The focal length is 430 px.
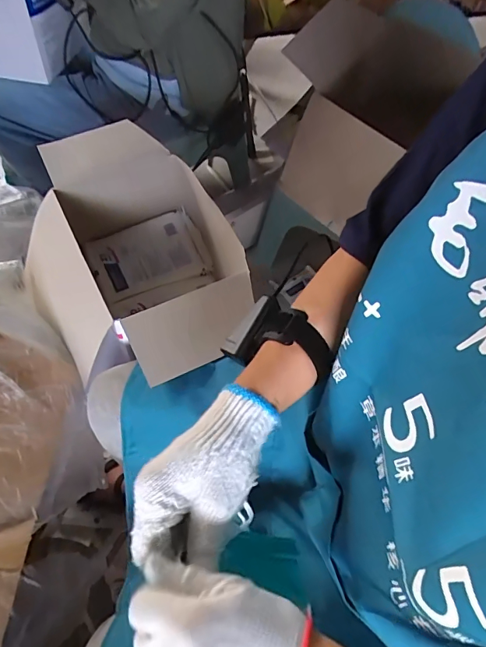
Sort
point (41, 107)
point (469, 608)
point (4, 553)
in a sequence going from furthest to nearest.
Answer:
point (41, 107) > point (4, 553) > point (469, 608)

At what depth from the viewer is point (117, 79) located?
0.898 metres

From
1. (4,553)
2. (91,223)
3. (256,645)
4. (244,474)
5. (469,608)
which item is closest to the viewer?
(469,608)

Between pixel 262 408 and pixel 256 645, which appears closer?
pixel 256 645

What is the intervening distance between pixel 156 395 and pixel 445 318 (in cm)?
34.6

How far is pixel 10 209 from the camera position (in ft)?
3.459

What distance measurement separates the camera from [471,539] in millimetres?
233

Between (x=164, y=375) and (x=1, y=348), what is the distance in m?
0.207

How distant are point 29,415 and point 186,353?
0.711 feet

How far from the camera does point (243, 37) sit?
107.8 centimetres

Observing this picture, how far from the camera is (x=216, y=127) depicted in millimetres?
1072

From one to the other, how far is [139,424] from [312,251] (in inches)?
32.73

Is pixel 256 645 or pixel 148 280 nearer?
pixel 256 645

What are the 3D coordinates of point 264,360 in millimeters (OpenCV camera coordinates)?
(18, 32, 368)

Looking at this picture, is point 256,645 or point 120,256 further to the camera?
point 120,256

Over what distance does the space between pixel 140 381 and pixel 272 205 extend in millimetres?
690

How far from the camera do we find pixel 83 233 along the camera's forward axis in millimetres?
758

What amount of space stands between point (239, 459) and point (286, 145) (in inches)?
40.72

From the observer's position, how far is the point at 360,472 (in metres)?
0.345

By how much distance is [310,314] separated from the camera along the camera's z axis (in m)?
0.378

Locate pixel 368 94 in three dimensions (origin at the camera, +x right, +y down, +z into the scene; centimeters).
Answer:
(28.8, -52.8, 100.4)

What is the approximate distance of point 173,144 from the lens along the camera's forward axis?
108.5 cm

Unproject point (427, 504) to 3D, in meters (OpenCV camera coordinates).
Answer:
(0.113, 0.111, 0.266)
